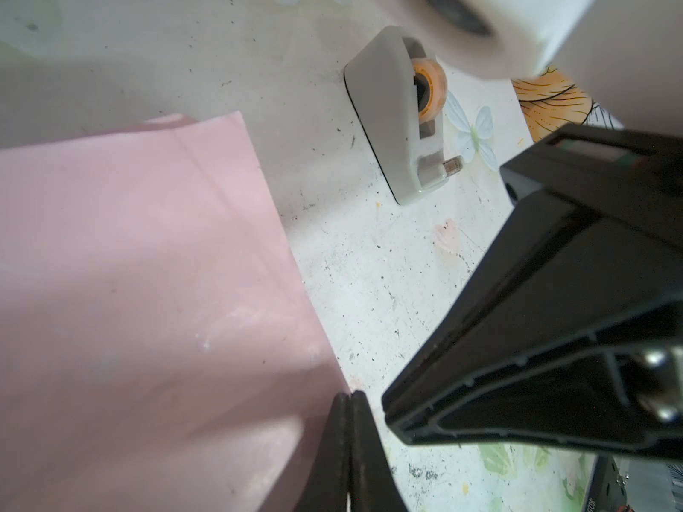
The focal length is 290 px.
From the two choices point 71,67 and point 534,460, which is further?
point 534,460

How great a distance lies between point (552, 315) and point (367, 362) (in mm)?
155

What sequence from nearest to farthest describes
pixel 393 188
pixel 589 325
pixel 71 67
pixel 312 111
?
1. pixel 589 325
2. pixel 71 67
3. pixel 312 111
4. pixel 393 188

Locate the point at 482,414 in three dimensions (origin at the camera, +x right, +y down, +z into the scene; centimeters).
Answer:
(4.3, 4.5, 8.9)

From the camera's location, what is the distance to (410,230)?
248 millimetres

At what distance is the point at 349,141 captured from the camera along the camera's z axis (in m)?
0.225

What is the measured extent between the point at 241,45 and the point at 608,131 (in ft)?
0.664

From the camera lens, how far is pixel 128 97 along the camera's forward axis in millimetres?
149

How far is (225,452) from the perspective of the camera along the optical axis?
77 millimetres

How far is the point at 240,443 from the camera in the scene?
0.079 m

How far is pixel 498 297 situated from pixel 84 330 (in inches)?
3.89

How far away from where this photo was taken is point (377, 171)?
23.7 centimetres

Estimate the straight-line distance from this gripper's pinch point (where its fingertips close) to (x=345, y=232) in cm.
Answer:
13.0

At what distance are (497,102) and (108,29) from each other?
41.9cm

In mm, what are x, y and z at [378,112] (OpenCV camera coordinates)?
(29, -105, 220)

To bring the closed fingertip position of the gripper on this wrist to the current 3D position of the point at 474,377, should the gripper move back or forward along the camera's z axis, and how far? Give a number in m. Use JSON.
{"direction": "back", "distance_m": 0.022}

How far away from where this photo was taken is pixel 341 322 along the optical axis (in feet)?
0.644

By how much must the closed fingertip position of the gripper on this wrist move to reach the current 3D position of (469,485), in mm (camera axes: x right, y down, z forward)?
(103, 128, 143)

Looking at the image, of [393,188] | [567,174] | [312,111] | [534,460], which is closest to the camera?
[567,174]

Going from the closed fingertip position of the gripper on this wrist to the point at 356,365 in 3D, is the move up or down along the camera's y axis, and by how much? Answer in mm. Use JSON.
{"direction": "down", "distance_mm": 21}

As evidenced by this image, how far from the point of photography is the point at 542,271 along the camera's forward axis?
6.7 centimetres

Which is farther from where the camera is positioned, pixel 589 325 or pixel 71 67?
pixel 71 67

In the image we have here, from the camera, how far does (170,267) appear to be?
75 mm

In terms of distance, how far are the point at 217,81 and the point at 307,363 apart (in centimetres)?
16.8

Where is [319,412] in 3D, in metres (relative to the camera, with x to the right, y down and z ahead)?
(-0.007, 0.046, 0.093)

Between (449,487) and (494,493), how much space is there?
0.064 metres

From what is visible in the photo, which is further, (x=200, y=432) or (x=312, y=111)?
(x=312, y=111)
